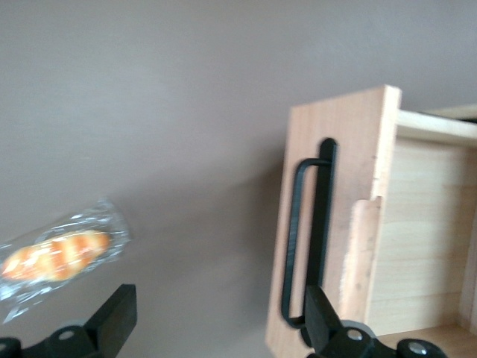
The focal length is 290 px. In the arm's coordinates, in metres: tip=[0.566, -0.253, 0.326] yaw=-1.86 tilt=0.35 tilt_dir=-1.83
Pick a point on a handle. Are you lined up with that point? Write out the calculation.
Handle: at (293, 239)
Going straight down, the gripper lands at: (162, 187)
Error right in the image ≈ 0.088 m
Error up in the image ≈ -0.013 m
Image right, in the arm's axes = (cos(yaw), sin(yaw)) = (cos(-1.86), sin(-1.86)) = (-0.285, -0.958)
Image up, in the arm's axes = (-sin(yaw), cos(yaw)) = (0.958, -0.285)
Move = error right × image right + error up × image up = 0.088 × (-0.285, -0.958) + (-0.013) × (0.958, -0.285) = (-0.038, -0.081) m
New position = tip + move = (0.566, -0.253) + (-0.038, -0.081) = (0.528, -0.334) m
Distance to move = √((-0.038)² + (-0.081)²) = 0.089 m
Lined up (within 0.02 m)? 0.089 ≥ 0.02, so no
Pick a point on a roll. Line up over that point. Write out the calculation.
Roll: at (59, 254)
Going straight down, the gripper lands at: (162, 187)
Error right in the image ≈ -0.143 m
Error up in the image ≈ -0.078 m
Image right, in the arm's axes = (cos(yaw), sin(yaw)) = (cos(-1.86), sin(-1.86)) = (-0.285, -0.958)
Image up, in the arm's axes = (-sin(yaw), cos(yaw)) = (0.958, -0.285)
Move = error right × image right + error up × image up = -0.143 × (-0.285, -0.958) + (-0.078) × (0.958, -0.285) = (-0.034, 0.159) m
New position = tip + move = (0.566, -0.253) + (-0.034, 0.159) = (0.532, -0.094) m
Distance to move = √((-0.034)² + 0.159²) = 0.163 m
Lined up to begin with (within 0.02 m)? 0.163 ≥ 0.02, so no
